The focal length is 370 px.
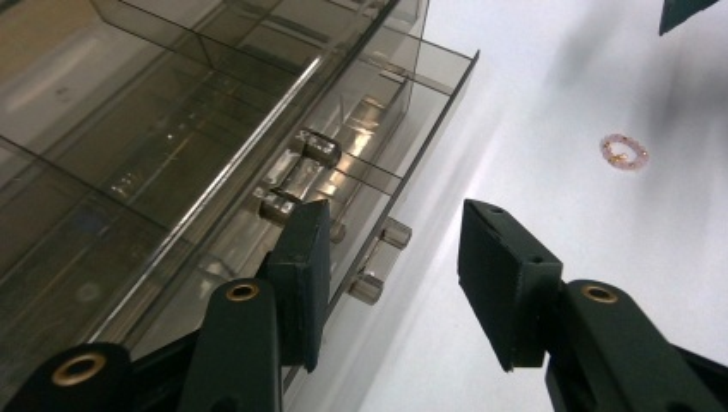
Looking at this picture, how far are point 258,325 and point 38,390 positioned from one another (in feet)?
0.094

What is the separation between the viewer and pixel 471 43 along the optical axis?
11.13 inches

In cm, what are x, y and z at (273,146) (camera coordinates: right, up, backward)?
(-2.7, 1.8, -11.1)

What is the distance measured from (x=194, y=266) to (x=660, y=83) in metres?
0.332

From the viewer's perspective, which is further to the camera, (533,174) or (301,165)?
(533,174)

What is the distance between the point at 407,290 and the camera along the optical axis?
0.650ft

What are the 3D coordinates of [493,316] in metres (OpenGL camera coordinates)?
(0.028, -0.024, -0.081)

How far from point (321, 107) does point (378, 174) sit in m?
0.107

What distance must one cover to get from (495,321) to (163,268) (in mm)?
79

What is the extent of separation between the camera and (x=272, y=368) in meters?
0.052

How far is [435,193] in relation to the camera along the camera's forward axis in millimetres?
225

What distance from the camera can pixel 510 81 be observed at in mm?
267

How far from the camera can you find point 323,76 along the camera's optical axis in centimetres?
12.3

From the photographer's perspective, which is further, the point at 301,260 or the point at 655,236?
the point at 655,236

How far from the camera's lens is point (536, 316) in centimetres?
7.3

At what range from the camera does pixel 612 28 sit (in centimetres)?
29.6

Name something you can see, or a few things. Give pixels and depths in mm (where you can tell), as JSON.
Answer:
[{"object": "clear handle", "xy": [296, 175]}, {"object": "drawer", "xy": [378, 162], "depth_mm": 233}]
